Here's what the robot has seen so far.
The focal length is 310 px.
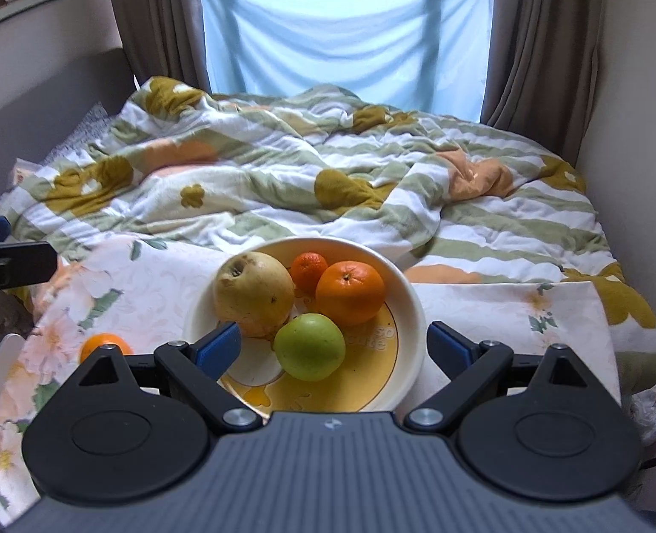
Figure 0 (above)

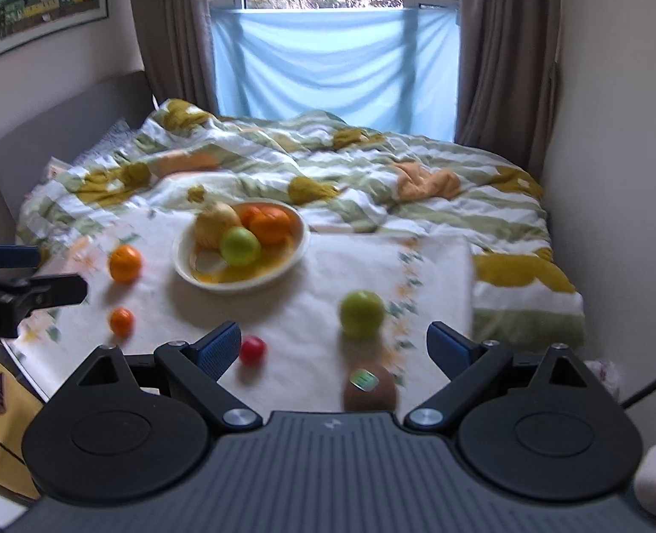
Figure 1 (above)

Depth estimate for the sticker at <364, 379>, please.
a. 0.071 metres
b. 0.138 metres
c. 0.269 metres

c

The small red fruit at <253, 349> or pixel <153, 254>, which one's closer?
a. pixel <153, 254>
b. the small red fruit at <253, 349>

b

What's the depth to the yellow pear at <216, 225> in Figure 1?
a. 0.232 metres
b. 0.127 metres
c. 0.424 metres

c

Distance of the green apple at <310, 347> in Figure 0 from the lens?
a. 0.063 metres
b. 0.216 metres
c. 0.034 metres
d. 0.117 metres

b

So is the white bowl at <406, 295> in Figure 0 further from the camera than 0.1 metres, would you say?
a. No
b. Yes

b

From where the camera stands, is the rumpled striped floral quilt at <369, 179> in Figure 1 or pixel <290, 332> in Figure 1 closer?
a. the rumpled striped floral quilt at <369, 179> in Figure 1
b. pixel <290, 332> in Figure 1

b

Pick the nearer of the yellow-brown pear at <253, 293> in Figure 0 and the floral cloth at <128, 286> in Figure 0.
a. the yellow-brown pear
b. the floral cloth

a

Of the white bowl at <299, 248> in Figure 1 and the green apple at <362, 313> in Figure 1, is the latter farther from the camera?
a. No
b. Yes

a

